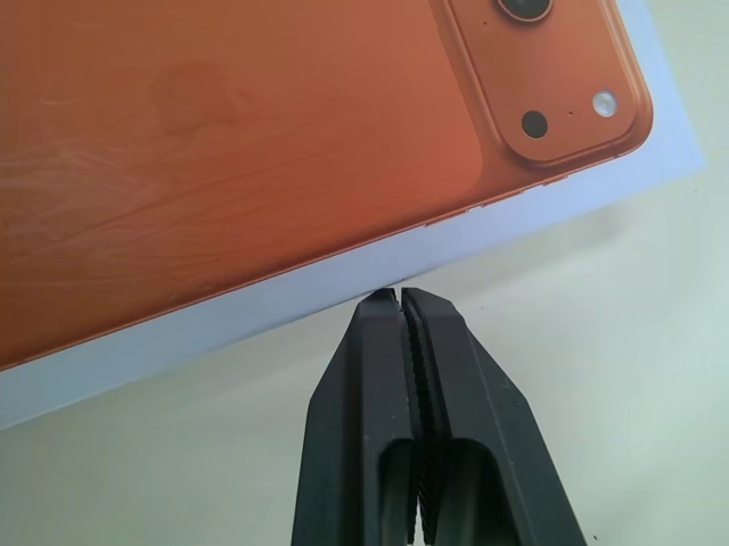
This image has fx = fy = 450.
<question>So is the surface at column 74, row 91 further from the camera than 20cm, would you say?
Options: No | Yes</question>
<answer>No</answer>
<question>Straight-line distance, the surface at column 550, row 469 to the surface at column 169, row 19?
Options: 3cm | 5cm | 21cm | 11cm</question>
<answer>11cm</answer>
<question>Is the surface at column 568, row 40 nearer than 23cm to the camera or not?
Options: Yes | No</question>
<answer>Yes</answer>
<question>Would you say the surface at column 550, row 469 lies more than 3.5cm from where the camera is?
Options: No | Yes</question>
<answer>Yes</answer>
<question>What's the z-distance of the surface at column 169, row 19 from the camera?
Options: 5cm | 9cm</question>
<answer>9cm</answer>
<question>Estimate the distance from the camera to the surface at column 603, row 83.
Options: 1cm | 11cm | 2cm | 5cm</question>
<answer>11cm</answer>
